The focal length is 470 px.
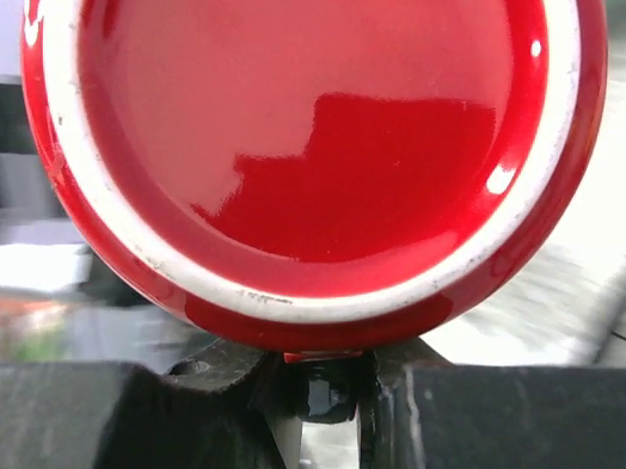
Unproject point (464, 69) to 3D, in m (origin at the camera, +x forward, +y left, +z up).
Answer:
(0.076, -0.025, 0.027)

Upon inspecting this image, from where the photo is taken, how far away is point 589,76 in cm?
7.0

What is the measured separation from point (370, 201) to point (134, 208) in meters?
0.039

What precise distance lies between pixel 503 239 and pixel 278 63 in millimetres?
47

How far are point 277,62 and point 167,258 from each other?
1.45 inches

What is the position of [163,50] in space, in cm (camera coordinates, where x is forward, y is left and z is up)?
(7.8, 2.4, 3.0)

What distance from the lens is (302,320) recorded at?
0.077 meters

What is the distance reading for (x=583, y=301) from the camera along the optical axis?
31.3cm

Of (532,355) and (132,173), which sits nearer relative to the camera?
(132,173)

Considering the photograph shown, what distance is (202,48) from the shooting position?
78mm

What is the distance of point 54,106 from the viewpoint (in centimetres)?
7.4

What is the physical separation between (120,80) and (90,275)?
0.455 meters

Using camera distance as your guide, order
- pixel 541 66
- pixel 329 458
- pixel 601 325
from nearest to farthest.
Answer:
pixel 541 66 → pixel 601 325 → pixel 329 458

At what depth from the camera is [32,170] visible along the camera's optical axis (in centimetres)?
31.4

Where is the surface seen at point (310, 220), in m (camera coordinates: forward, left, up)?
(0.081, 0.000, 0.002)

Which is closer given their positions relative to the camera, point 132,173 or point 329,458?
point 132,173

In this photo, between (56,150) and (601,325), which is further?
(601,325)

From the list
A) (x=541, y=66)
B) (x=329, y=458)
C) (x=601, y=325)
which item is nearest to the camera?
(x=541, y=66)

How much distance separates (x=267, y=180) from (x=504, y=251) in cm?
4.2

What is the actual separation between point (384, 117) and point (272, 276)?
1.29 inches

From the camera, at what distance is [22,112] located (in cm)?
32.1

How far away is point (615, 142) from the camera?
12.61 inches

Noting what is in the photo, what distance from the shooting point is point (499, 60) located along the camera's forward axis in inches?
2.95
